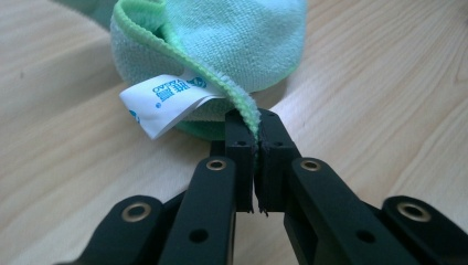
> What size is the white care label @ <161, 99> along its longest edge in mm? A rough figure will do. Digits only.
33
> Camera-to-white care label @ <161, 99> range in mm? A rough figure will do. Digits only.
99
